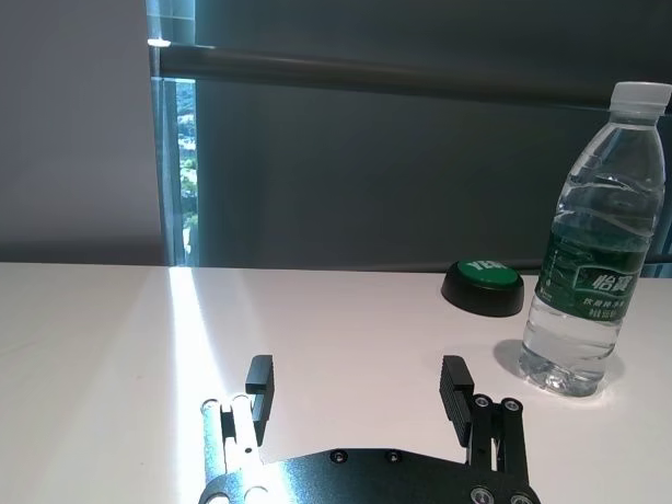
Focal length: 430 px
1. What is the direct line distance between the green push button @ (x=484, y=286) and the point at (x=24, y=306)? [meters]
0.444 meters
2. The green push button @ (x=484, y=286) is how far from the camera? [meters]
0.441 meters
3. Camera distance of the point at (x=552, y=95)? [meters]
0.773 meters
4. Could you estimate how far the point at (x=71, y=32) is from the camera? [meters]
0.435 meters
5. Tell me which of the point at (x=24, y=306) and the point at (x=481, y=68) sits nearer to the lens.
The point at (x=24, y=306)
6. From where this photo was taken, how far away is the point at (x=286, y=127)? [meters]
0.913 meters
